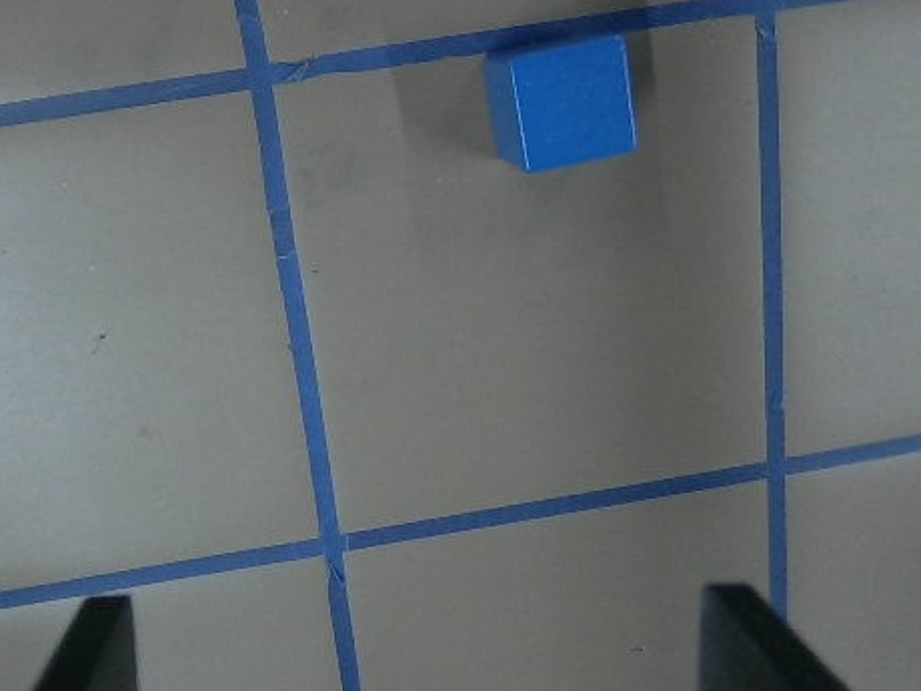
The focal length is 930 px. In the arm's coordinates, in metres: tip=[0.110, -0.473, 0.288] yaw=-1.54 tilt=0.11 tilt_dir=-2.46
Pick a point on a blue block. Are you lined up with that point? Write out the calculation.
Blue block: at (559, 95)
Going straight down, the gripper lands at: (329, 289)
Offset right in the picture ≈ 0.095 m
Offset up in the picture ≈ 0.089 m
Picture right, in the arm's axes = (cos(yaw), sin(yaw)) = (cos(-1.54), sin(-1.54)) = (0.031, -1.000)
Picture up, in the arm's axes = (-sin(yaw), cos(yaw)) = (1.000, 0.031)
Move = offset right × picture right + offset up × picture up = 0.095 × (0.031, -1.000) + 0.089 × (1.000, 0.031) = (0.092, -0.092) m
Target = tip + move = (0.110, -0.473) + (0.092, -0.092) = (0.202, -0.565) m
Distance to move = √(0.092² + (-0.092)²) = 0.130 m
Lined up (within 0.02 m)? 0.130 ≥ 0.02, so no
